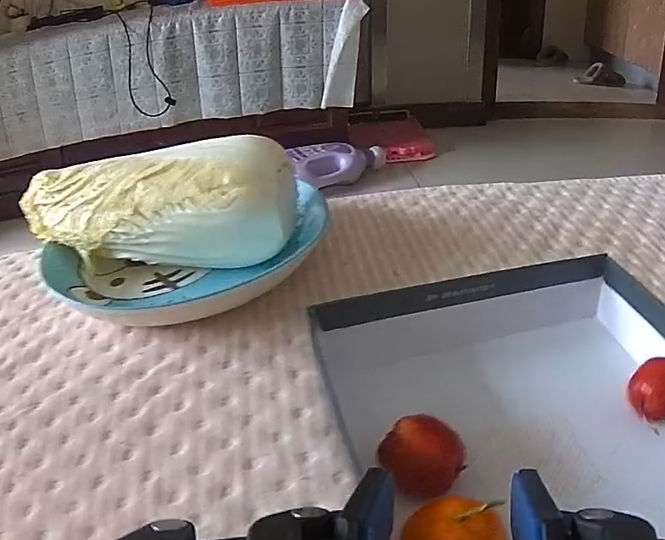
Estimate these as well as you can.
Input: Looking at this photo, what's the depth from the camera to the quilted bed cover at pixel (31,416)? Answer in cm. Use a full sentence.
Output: Measured from the camera, the quilted bed cover at pixel (31,416) is 31.6cm away.
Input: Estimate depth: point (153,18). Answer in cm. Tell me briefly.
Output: The camera is separated from point (153,18) by 154.1cm.
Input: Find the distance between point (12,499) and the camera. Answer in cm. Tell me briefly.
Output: The camera is separated from point (12,499) by 26.5cm.
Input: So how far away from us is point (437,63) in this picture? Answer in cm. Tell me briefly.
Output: In camera coordinates, point (437,63) has a depth of 206.7cm.
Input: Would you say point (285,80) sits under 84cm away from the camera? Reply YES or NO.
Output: NO.
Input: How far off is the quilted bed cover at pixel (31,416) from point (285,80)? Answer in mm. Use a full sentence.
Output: The direct distance between point (285,80) and the quilted bed cover at pixel (31,416) works out to 1463mm.
